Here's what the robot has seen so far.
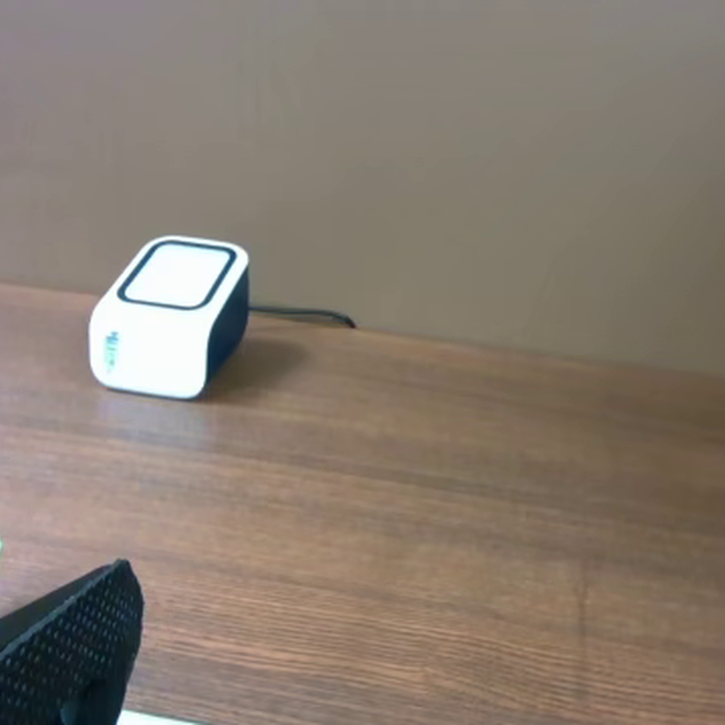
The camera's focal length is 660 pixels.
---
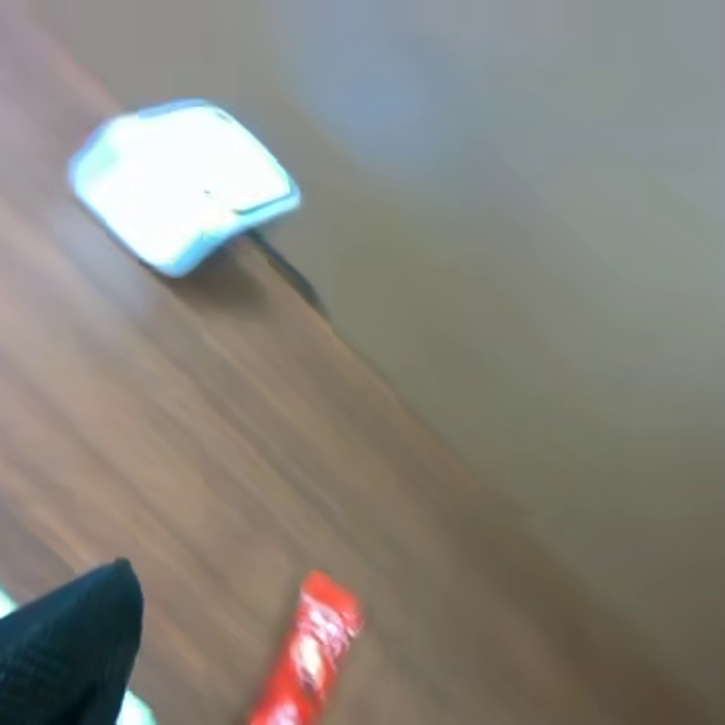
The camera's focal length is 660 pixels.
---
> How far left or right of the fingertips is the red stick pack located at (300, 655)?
Left: 7.7 centimeters
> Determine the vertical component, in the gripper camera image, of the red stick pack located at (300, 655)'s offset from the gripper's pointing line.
Down: 19.5 centimeters
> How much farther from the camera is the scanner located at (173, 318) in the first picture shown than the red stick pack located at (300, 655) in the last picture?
15.0 centimeters
